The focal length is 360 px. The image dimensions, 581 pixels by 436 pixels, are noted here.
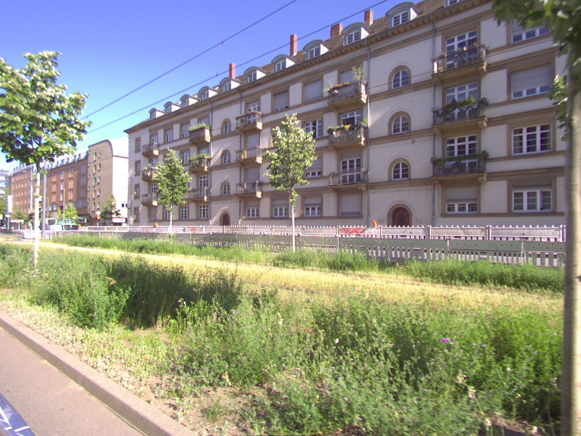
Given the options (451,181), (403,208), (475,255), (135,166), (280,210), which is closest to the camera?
(475,255)

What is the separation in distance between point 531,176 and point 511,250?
1139cm

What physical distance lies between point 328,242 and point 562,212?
13.3 metres

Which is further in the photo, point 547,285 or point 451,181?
point 451,181

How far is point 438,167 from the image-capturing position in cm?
2351

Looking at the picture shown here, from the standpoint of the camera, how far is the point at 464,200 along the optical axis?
22668 millimetres

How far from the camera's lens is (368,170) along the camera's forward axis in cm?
2670

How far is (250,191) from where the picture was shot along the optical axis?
35.0 meters

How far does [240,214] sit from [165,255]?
654 inches

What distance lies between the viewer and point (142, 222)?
4818 cm

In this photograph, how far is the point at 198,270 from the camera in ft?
40.1

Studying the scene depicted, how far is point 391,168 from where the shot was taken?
25597 mm

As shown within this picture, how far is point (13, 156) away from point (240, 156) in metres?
27.5

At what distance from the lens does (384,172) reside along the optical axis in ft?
85.0

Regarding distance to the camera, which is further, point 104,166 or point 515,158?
point 104,166

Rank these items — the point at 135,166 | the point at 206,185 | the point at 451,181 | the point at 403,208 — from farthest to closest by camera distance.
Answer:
the point at 135,166, the point at 206,185, the point at 403,208, the point at 451,181

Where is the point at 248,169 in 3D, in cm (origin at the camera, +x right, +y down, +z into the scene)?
(-406, -460, 3510)

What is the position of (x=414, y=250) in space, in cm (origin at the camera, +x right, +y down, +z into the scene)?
(456, 115, 1343)

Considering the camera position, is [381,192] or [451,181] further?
[381,192]

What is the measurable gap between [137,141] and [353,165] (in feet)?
108

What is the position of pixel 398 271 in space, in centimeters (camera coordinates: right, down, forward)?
(347, 169, 1180)

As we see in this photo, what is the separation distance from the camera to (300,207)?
30.8 m

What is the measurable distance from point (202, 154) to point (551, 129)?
31.6 metres
